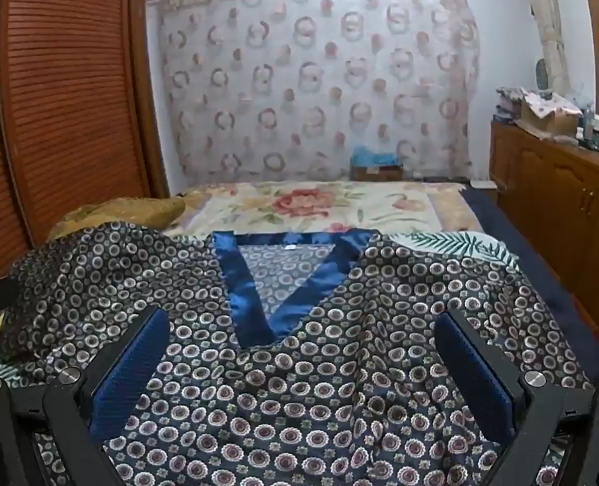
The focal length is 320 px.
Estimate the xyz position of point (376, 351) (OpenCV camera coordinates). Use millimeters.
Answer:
(65, 94, 256)

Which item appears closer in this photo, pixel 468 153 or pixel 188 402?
pixel 188 402

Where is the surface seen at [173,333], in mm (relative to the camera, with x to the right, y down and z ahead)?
(-130, 95, 305)

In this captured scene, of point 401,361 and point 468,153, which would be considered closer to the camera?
point 401,361

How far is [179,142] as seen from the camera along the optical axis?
2230mm

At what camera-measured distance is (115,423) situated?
0.213ft

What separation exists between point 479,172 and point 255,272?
7.204 ft

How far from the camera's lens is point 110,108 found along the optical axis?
1.067m

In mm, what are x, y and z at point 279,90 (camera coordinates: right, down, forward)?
(-137, -1028, 1980)

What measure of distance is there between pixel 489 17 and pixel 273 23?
152.5cm

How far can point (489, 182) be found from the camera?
1995 mm

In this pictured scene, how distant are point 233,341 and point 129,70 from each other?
1382 mm

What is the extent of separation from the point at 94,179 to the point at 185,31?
150.3cm

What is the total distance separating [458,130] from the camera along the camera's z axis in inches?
74.93

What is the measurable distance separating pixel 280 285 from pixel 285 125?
1.917 meters

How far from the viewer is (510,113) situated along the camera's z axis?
161.5cm

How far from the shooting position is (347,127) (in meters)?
2.043

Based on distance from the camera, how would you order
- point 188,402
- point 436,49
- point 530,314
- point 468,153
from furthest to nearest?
point 468,153
point 436,49
point 530,314
point 188,402

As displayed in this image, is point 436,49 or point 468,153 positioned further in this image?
point 468,153

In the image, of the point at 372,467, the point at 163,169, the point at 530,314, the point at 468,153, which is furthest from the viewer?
the point at 163,169

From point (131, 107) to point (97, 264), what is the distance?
3.795 feet

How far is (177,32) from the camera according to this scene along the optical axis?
1.827m

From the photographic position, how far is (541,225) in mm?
1368
